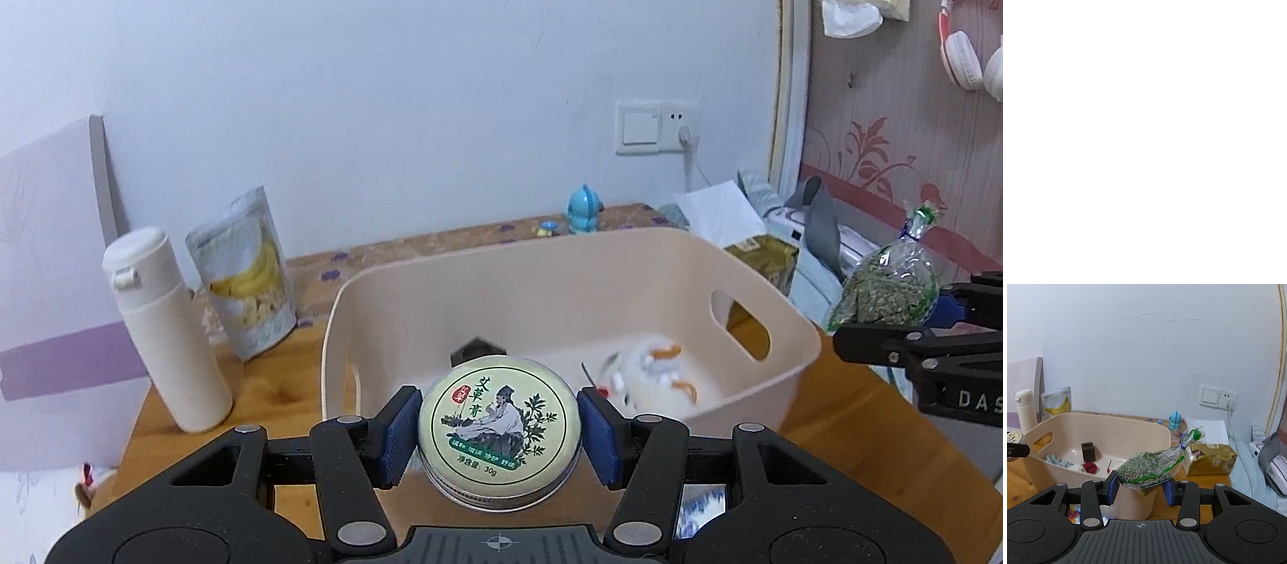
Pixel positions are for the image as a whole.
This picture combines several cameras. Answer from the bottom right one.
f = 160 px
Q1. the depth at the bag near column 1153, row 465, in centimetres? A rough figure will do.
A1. 12 cm.

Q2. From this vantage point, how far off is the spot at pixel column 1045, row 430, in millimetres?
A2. Approximately 352 mm.

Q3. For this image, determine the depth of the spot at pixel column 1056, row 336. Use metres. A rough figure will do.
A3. The depth is 0.63 m.

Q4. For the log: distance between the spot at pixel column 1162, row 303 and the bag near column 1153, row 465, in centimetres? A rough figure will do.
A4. About 69 cm, straight-line.

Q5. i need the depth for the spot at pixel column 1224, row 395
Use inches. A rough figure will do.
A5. Maybe 26 in.

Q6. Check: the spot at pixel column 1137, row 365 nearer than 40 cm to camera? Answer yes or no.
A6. no

